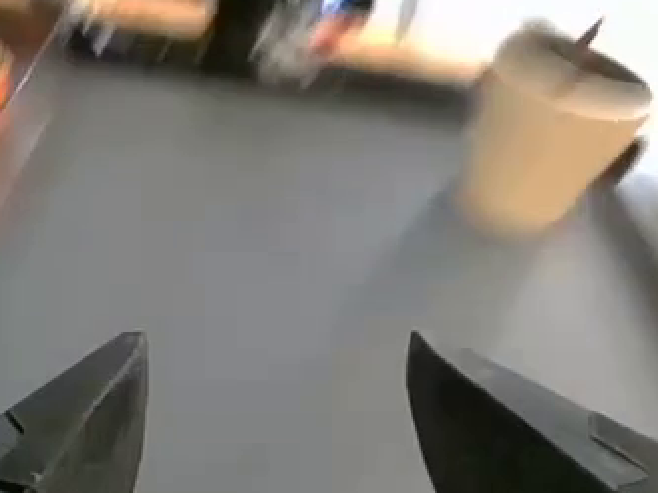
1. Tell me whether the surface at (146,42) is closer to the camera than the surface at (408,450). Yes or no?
No.
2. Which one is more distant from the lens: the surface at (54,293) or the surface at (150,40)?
The surface at (150,40).
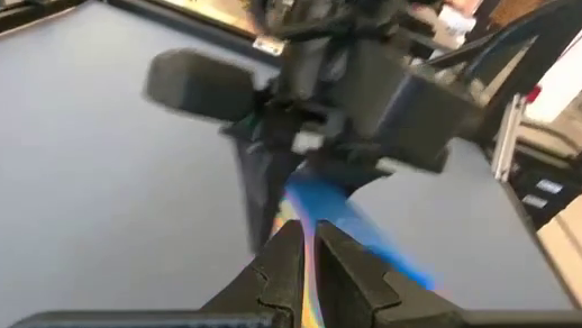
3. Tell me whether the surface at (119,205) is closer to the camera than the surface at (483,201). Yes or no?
Yes.
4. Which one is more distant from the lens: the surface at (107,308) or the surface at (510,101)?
The surface at (510,101).
